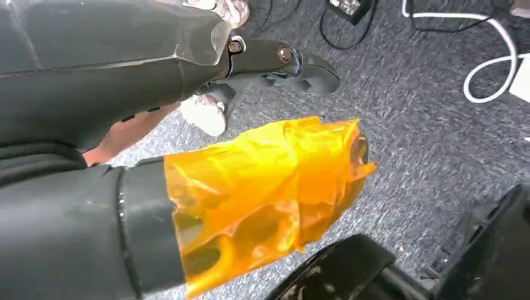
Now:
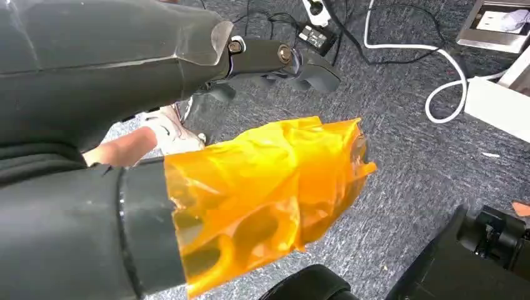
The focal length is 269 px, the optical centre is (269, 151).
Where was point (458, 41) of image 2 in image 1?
[513, 11]
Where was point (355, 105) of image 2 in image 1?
[385, 80]
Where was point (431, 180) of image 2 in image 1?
[461, 163]
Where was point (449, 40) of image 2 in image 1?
[502, 9]
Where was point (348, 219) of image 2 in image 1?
[367, 197]
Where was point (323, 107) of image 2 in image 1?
[350, 80]
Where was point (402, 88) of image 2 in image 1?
[439, 63]
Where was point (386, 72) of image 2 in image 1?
[423, 45]
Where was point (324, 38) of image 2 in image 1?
[357, 4]
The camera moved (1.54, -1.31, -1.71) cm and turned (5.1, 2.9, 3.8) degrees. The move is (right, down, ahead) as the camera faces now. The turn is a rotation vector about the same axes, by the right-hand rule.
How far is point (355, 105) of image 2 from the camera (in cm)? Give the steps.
Same point in image 1: (385, 80)
Lens distortion: small
With the camera's turn undone = (385, 80) rotated by (-5.1, -2.9, -3.8) degrees = (363, 99)
Shift in x = 363 − 355 = 8 px, too small to triangulate
Depth by eye ≈ 67.7 cm
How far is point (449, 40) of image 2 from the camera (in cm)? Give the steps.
Same point in image 1: (502, 9)
Lens distortion: small
With the camera's turn undone = (502, 9) rotated by (-5.1, -2.9, -3.8) degrees = (462, 30)
Shift in x = 462 − 449 = 13 px
Pixels from centre = 462 − 269 = 193 px
Depth = (focal length × move right − pixels from centre × move ahead) / shift = (269 × 1.54 − 193 × (-1.71)) / 13 = (414.26 − (-330.03)) / 13 = 744.29 / 13 = 57.3 cm
